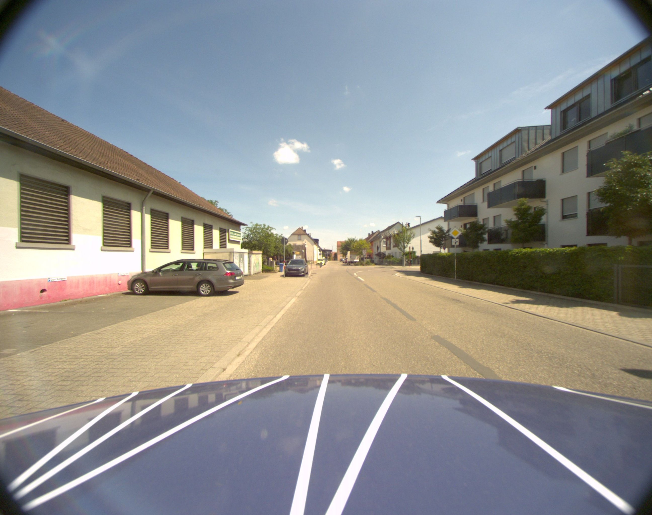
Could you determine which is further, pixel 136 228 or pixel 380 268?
pixel 380 268

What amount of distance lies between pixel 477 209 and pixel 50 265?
2723 centimetres

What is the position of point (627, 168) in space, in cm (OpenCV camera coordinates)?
(965, -296, 737)

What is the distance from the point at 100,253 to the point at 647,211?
18.9 metres

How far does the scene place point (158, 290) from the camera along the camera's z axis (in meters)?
8.99

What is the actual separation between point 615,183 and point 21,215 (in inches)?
744

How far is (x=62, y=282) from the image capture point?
7.74m

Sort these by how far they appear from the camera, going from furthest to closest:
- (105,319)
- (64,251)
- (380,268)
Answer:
(380,268), (64,251), (105,319)

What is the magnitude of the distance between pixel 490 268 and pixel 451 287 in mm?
2286

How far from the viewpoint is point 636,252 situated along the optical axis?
6898 mm

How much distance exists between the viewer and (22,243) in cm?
686

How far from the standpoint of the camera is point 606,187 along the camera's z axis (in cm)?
750

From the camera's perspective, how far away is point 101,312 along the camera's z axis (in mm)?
6908

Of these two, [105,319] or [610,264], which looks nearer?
[105,319]

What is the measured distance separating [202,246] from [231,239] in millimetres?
4389

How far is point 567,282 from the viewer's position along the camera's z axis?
334 inches

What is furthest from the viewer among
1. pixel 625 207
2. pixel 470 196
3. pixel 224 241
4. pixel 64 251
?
pixel 470 196

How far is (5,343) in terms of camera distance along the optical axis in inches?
174

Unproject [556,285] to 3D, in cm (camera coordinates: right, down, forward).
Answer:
(882, 97, 883)

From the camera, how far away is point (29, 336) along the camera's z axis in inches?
192

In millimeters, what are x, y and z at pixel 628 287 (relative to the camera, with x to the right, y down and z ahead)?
(9137, 813, 6938)

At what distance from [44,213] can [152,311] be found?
4.80 metres
